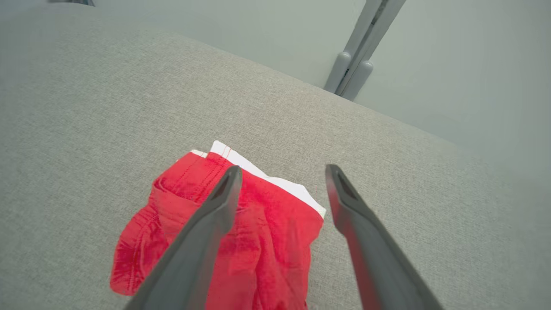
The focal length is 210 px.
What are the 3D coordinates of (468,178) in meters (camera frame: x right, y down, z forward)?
(0.292, 0.037, 0.311)

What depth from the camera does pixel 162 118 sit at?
0.865 ft

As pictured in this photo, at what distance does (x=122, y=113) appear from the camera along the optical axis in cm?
25.9

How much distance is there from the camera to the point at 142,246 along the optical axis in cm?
16.4

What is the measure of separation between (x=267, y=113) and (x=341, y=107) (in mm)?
126

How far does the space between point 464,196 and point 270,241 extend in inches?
11.77

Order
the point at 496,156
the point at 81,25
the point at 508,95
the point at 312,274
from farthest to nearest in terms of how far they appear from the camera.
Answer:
the point at 496,156 > the point at 508,95 > the point at 81,25 > the point at 312,274

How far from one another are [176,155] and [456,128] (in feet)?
2.659

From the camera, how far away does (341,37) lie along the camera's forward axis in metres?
0.580

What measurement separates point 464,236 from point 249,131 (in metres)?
0.302

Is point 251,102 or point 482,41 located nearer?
point 251,102

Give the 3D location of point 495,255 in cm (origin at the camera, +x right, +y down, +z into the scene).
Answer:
(28.0, 12.9, 25.4)

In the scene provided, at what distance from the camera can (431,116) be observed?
66.3 cm

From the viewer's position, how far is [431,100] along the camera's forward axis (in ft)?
2.035

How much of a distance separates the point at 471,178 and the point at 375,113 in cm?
17.2

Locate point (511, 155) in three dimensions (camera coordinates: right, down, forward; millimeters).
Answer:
(762, 4, 649)

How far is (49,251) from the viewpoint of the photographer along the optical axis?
7.36 inches

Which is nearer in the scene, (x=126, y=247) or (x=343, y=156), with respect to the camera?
(x=126, y=247)

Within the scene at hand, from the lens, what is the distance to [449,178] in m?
0.302

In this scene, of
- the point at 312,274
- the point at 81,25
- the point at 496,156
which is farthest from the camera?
the point at 496,156

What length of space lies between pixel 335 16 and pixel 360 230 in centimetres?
61.9

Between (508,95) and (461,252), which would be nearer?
(461,252)

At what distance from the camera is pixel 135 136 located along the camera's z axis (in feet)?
0.811
